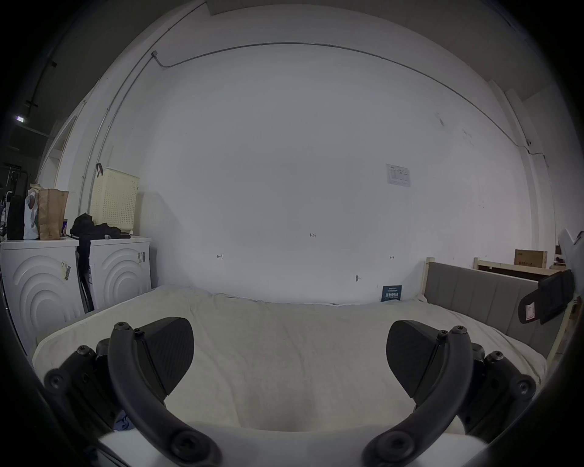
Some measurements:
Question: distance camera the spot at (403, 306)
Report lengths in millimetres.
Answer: It's 975 mm away.

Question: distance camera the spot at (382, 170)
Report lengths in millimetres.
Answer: It's 1155 mm away.

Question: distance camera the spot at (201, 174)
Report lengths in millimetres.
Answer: It's 1177 mm away.

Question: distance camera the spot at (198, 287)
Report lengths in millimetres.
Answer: It's 1157 mm away.

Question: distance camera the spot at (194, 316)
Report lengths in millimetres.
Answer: It's 707 mm away.

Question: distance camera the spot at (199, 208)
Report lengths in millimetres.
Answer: It's 1174 mm away.

